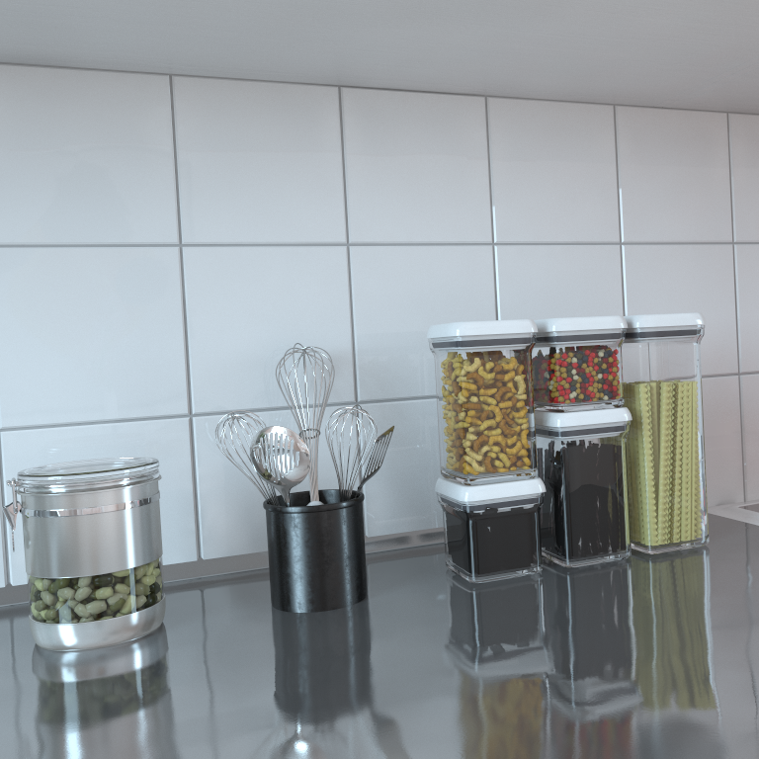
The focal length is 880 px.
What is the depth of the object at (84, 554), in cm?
77.9
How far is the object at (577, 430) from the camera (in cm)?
95.5
